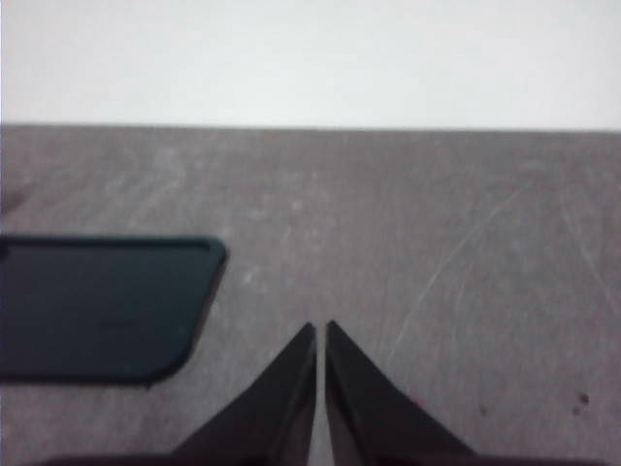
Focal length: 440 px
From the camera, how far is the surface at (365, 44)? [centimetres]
Its depth is about 63.6cm.
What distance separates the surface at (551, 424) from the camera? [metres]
Maybe 0.242m.
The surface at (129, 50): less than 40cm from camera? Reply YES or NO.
NO
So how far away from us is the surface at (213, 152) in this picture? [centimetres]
60.9cm or so.
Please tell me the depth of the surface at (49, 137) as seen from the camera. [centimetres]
66.4cm.
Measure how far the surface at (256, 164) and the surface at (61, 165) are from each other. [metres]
Around 0.250m, point to point.
